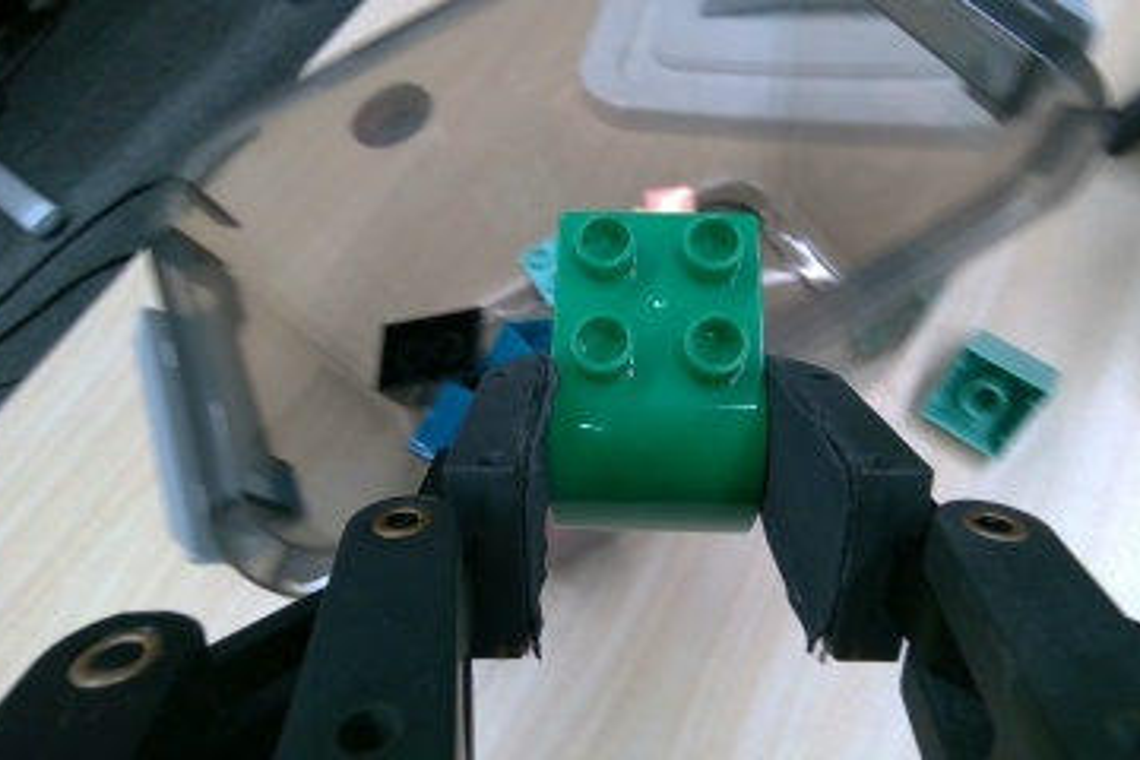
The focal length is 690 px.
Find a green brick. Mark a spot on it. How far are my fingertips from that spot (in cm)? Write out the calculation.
Where the fingertips would meet: at (656, 425), depth ≈ 11.4 cm
Green brick: at (995, 384), depth ≈ 25.0 cm
Ahead = object depth - fingertip depth = 25.0 - 11.4 = 13.6 cm
Right of the fingertips ≈ 13.6 cm
Down from the fingertips ≈ -0.6 cm
Distance = √(ahead² + right² + down²) = √(13.6² + 13.6² + (-0.6)²) = 19.2 cm
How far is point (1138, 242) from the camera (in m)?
0.28
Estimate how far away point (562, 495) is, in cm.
9.2
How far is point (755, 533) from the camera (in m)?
0.26
